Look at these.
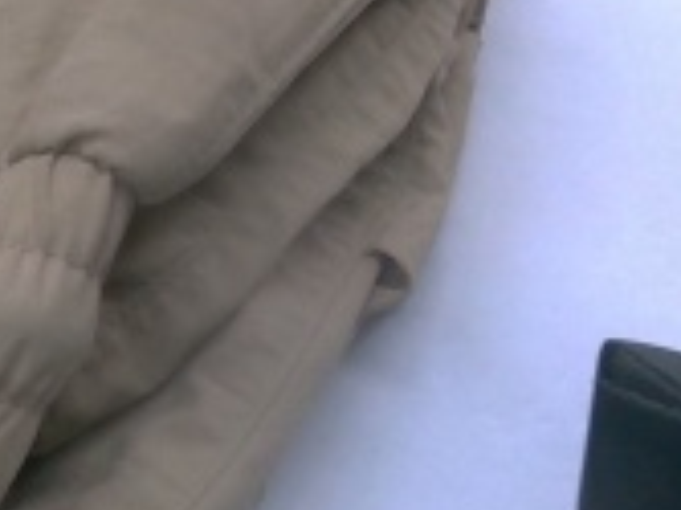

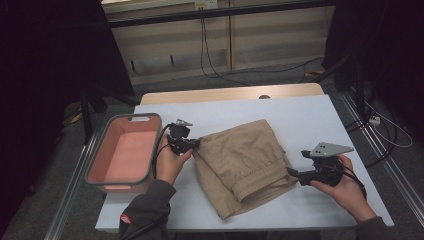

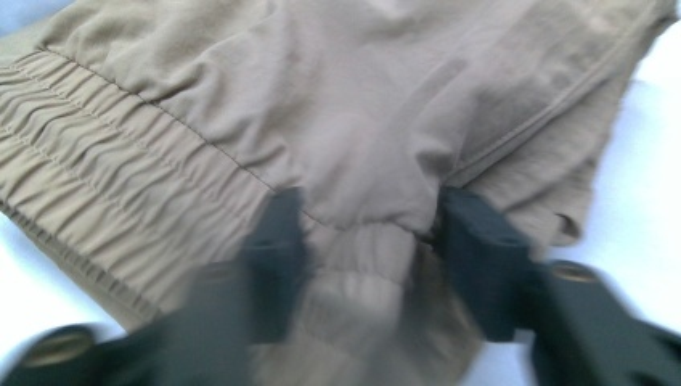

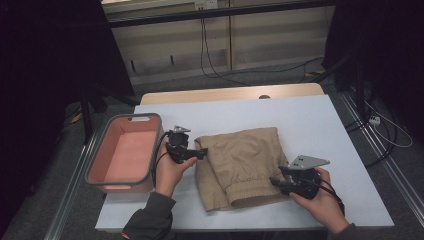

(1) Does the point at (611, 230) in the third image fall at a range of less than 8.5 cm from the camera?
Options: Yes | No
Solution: No
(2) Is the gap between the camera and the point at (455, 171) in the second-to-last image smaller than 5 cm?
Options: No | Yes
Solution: No
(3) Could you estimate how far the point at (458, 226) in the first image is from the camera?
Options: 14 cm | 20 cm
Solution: 20 cm
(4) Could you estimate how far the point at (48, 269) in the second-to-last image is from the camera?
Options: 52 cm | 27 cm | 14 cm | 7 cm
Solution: 14 cm
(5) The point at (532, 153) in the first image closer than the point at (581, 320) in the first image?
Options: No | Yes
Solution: No
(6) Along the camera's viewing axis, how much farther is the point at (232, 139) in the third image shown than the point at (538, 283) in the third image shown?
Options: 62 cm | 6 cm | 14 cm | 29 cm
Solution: 6 cm
